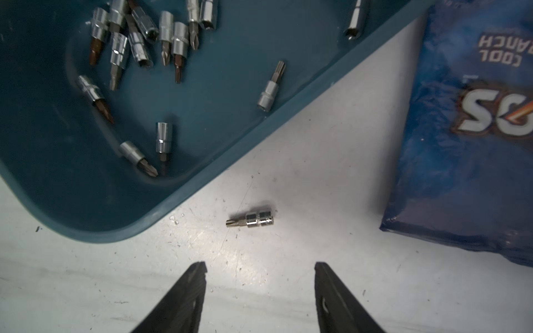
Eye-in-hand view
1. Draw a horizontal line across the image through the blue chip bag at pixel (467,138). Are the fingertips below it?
yes
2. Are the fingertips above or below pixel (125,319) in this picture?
above
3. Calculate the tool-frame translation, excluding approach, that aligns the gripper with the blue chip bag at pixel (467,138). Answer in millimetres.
127 millimetres right, 51 millimetres up
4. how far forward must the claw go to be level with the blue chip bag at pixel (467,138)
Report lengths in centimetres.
approximately 4.8 centimetres
